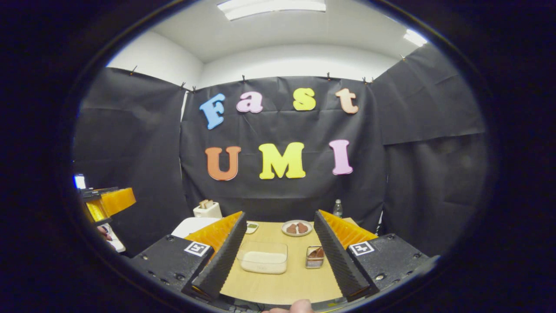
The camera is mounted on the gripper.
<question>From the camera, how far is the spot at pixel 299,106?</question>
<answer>112.5 cm</answer>
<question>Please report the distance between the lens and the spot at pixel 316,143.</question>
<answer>109.0 cm</answer>
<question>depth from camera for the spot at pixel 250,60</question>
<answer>135.8 cm</answer>
